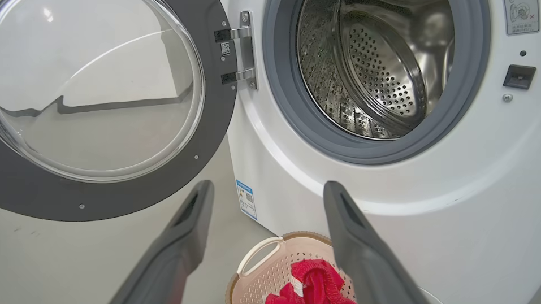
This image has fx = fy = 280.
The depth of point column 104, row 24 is 389 mm.
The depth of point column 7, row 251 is 761 mm.
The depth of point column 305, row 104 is 578 mm.
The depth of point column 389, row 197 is 449 mm.
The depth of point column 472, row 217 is 353 mm.
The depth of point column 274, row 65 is 526 mm.
